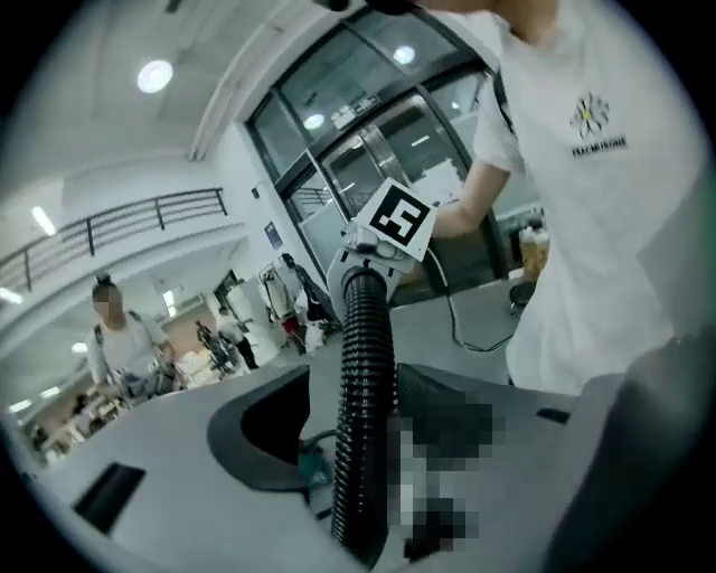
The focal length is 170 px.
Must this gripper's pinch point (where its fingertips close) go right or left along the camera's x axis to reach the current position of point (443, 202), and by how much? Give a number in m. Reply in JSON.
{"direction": "right", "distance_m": 1.076}

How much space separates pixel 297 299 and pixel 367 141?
2582 mm

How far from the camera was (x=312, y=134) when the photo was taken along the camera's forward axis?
221.0cm

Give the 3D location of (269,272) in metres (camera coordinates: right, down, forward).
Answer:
(-1.523, -0.184, 2.747)

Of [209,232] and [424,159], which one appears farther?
[209,232]

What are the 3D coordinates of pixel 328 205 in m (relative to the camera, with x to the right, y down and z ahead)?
(-0.465, -1.277, 2.611)

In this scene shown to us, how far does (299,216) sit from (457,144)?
8.956ft

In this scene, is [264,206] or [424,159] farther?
[264,206]

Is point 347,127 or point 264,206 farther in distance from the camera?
point 264,206

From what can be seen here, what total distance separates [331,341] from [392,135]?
3.15 m

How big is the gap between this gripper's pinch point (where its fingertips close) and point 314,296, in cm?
272.2

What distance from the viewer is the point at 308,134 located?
2206 millimetres

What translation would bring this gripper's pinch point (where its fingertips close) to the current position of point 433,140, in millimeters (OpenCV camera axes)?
(927, -1796, 1485)

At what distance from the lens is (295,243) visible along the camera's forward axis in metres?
2.86

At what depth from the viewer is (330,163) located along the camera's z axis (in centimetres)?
223.2

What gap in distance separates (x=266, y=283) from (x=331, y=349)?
1598 millimetres

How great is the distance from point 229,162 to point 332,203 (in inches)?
100.59

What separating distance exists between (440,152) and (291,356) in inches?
152.45

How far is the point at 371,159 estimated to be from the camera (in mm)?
1979

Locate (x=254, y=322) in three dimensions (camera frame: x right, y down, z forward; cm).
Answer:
(-238.4, 93.0, 354.8)

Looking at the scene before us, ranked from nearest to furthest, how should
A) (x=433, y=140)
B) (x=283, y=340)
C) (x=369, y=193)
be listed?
(x=433, y=140)
(x=369, y=193)
(x=283, y=340)

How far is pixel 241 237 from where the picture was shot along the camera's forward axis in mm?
3069

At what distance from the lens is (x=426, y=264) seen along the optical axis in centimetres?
229.9

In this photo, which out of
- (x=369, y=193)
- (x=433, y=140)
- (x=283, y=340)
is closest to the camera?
(x=433, y=140)

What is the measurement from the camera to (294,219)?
9.624ft

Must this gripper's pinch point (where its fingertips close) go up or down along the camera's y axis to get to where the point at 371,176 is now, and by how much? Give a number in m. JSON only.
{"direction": "up", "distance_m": 1.525}

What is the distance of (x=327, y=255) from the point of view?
9.960 feet
